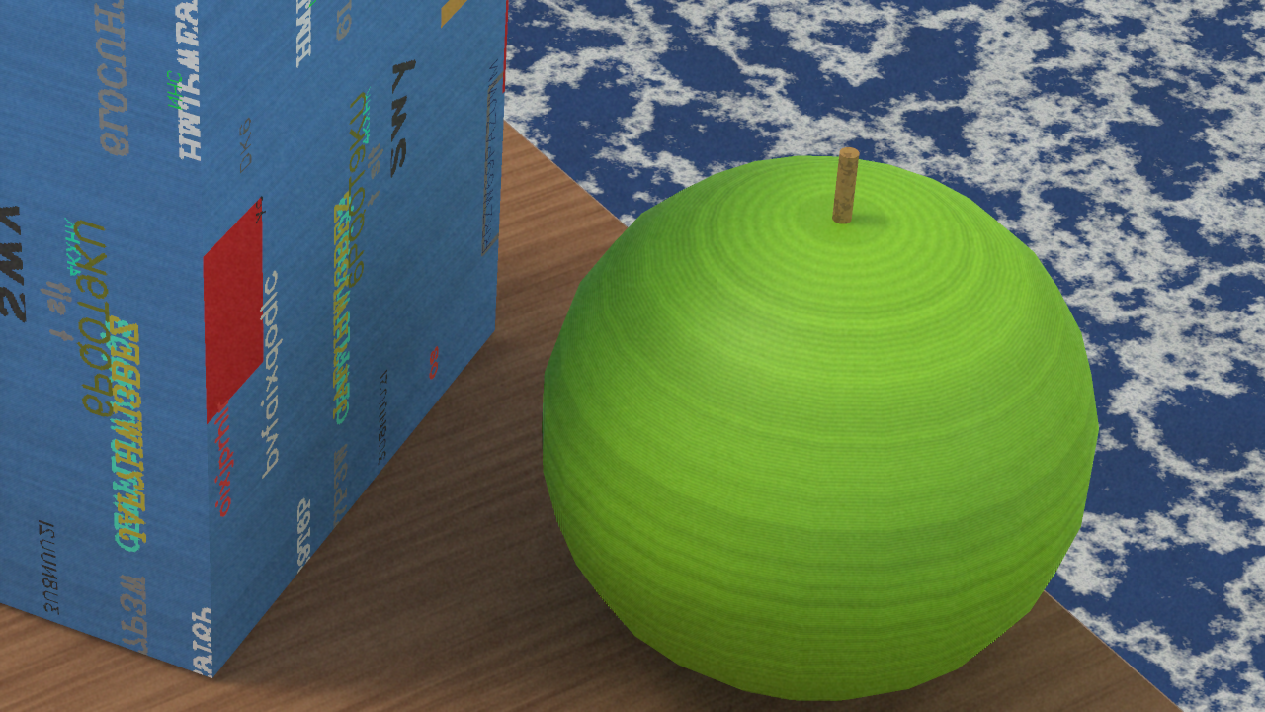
**Camera distance of the surface at (856, 429)?**
42.7 cm.

**Report the depth value at the surface at (696, 531).**
43.3 cm.

**Seen from the camera, which is farther off, the surface at (1180, 105) or the surface at (237, 188)?**
Looks like the surface at (1180, 105).

**Tell me the distance between the surface at (1180, 105) and the surface at (769, 377).**
About 187.5 cm.

**Camera-to-surface at (769, 377) range?**
I'd say 42.8 cm.

**Determine whether the surface at (229, 568) is positioned farther from the camera than the surface at (692, 179).**
No

**Roughly how far is the surface at (696, 531) from the surface at (692, 179) in the actual scene?**
About 173.6 cm, straight-line.

